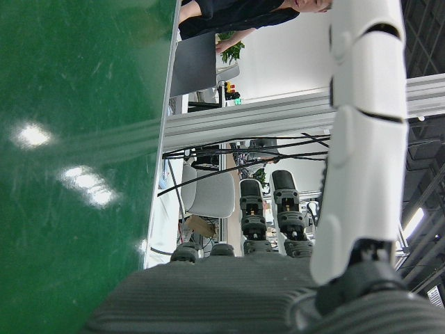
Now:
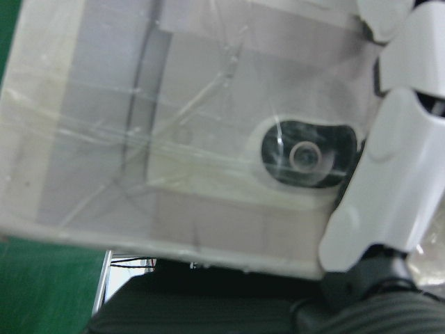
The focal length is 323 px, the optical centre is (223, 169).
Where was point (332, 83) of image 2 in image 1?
out of view
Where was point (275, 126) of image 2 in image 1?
out of view
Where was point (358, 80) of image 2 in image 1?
out of view
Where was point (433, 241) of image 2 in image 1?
out of view
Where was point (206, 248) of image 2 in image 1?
out of view
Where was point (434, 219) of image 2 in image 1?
out of view
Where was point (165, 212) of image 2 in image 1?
out of view
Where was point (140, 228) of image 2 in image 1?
out of view
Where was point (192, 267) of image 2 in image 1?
out of view
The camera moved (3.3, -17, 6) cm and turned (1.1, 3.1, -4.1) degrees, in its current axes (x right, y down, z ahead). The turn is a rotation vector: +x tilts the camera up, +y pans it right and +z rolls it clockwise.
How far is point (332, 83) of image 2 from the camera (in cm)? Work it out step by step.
Match in image 1: out of view, so can't triangulate
Estimated depth ~ 12.1 cm
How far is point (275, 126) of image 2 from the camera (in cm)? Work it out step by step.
Match in image 1: out of view, so can't triangulate
Estimated depth ~ 11.6 cm
